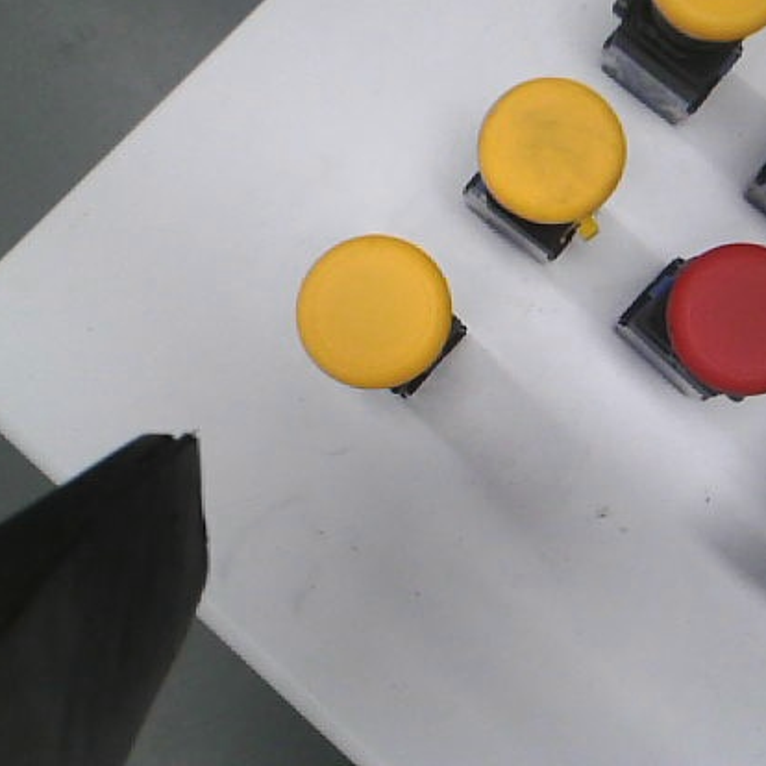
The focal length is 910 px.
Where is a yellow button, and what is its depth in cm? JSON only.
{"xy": [374, 298], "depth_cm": 22.2}
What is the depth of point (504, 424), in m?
0.295
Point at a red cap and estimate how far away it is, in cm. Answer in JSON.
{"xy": [744, 311], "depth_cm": 22.9}
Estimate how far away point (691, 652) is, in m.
0.290
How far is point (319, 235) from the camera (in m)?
0.299
